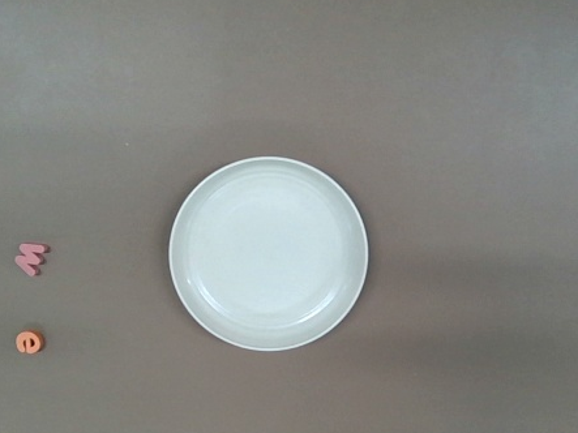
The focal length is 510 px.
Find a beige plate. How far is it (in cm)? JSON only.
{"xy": [268, 252], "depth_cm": 52.5}
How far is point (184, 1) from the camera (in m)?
0.47
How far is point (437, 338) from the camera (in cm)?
55.9
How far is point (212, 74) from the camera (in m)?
0.48
